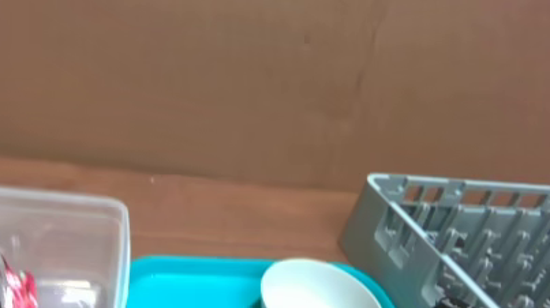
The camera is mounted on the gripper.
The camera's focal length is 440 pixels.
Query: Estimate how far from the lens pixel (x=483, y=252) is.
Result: ~66.3 cm
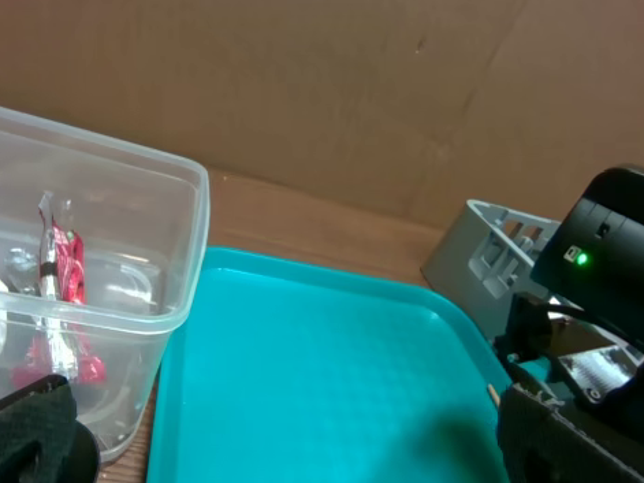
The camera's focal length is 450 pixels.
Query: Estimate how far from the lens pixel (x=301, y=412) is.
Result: ~30.5 cm
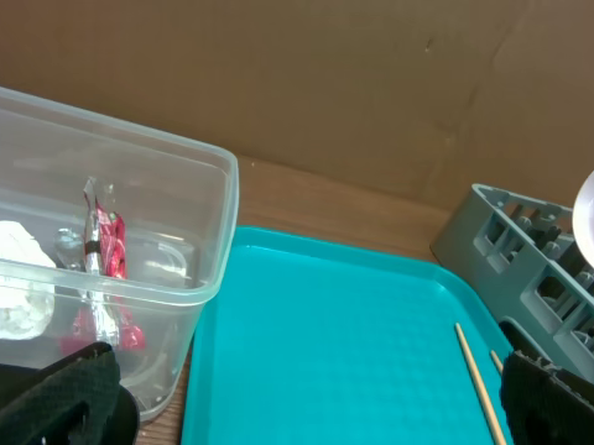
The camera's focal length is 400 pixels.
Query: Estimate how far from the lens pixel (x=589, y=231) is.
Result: ~43.3 cm
